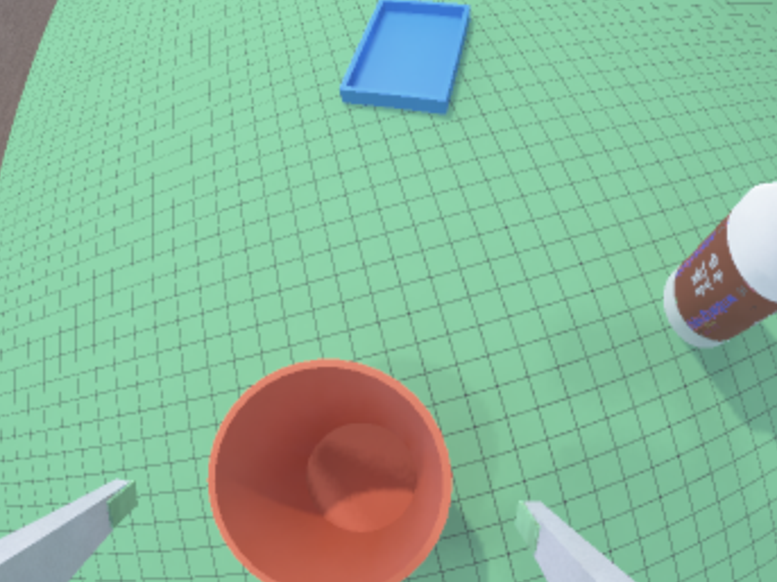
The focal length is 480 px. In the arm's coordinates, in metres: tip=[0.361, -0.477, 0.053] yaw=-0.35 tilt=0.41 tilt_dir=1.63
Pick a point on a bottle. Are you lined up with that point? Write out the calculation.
Bottle: pixel (762, 254)
Going straight down, the gripper lands at: (380, 491)
Error right in the image ≈ 0.168 m
Error up in the image ≈ 0.085 m
Image right, in the arm's axes = (cos(yaw), sin(yaw)) = (cos(-0.35), sin(-0.35)) = (0.939, -0.343)
Image up, in the arm's axes = (-sin(yaw), cos(yaw)) = (0.343, 0.939)
Move = error right × image right + error up × image up = 0.168 × (0.939, -0.343) + 0.085 × (0.343, 0.939) = (0.187, 0.022) m
Target = tip + move = (0.361, -0.477) + (0.187, 0.022) = (0.548, -0.455) m
Distance to move = √(0.187² + 0.022²) = 0.188 m
Lined up (within 0.02 m)? 0.188 ≥ 0.02, so no
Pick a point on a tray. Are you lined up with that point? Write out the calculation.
Tray: pixel (408, 55)
Going straight down, the gripper lands at: (380, 491)
Error right in the image ≈ 0.017 m
Error up in the image ≈ 0.299 m
Image right, in the arm's axes = (cos(yaw), sin(yaw)) = (cos(-0.35), sin(-0.35)) = (0.939, -0.343)
Image up, in the arm's axes = (-sin(yaw), cos(yaw)) = (0.343, 0.939)
Move = error right × image right + error up × image up = 0.017 × (0.939, -0.343) + 0.299 × (0.343, 0.939) = (0.119, 0.275) m
Target = tip + move = (0.361, -0.477) + (0.119, 0.275) = (0.480, -0.202) m
Distance to move = √(0.119² + 0.275²) = 0.300 m
Lined up (within 0.02 m)? 0.300 ≥ 0.02, so no
